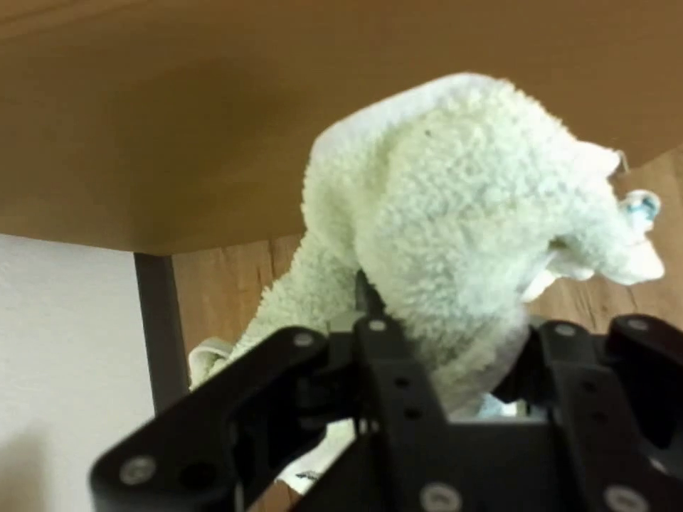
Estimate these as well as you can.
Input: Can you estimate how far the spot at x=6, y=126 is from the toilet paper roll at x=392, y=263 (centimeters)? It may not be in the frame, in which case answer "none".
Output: none
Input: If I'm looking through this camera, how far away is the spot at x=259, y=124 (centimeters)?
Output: 31.7 cm, roughly.
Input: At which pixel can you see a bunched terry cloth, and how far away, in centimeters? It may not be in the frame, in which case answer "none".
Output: x=468, y=193, 12.8 cm
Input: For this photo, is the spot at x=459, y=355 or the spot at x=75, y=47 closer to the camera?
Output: Going with the spot at x=459, y=355.
